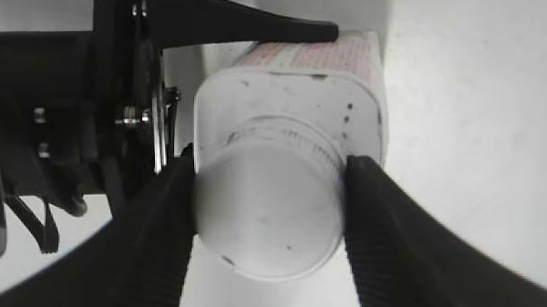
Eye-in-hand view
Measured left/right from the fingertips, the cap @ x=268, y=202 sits one millimetre left.
